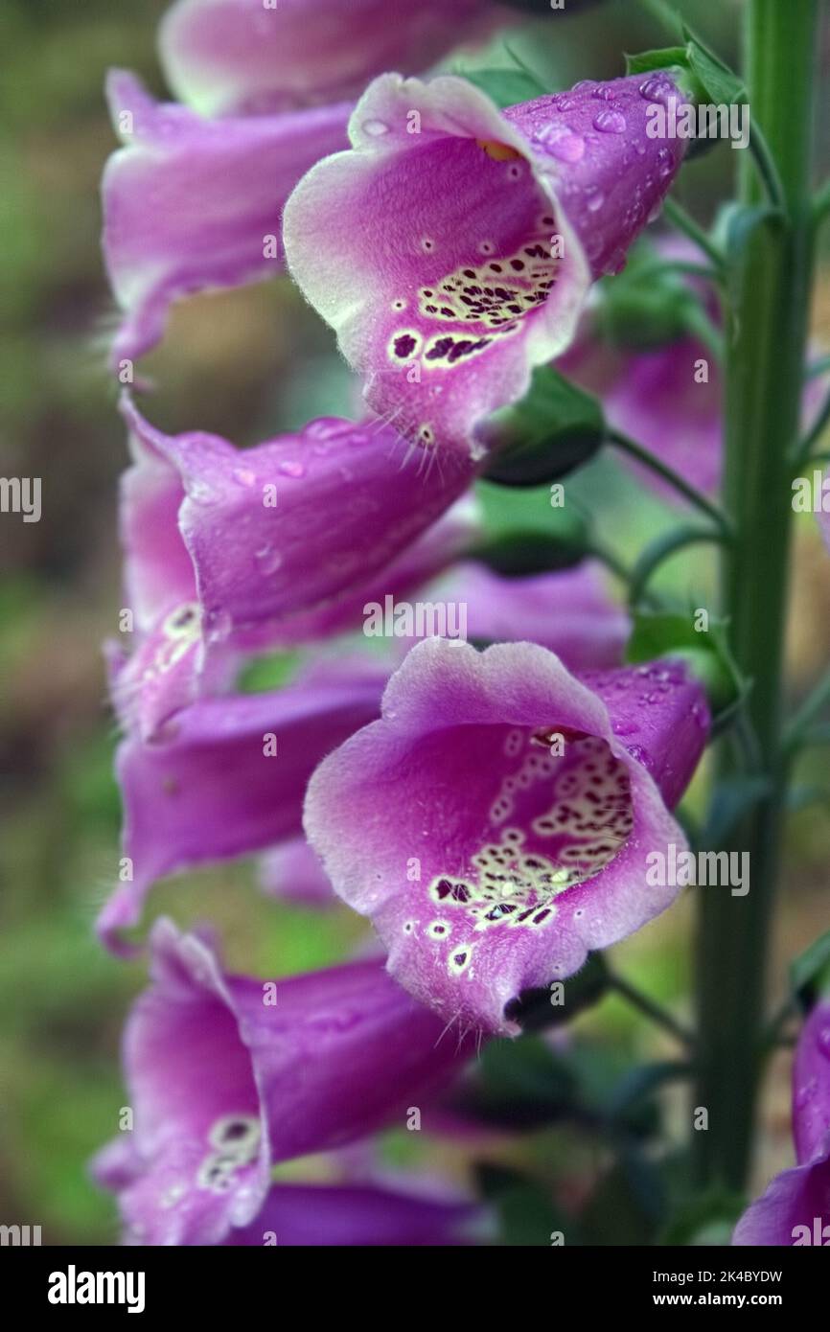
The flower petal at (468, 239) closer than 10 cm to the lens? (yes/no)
no

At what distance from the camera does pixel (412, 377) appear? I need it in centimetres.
Roughly 19.8 cm from the viewpoint.

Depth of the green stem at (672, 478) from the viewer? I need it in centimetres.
I'd say 25.5 cm.

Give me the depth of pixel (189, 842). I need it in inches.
The camera is 10.5 in from pixel (189, 842).

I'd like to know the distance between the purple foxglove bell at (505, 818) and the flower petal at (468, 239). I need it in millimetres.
It's about 55 mm.

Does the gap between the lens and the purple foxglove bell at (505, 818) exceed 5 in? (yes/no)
yes

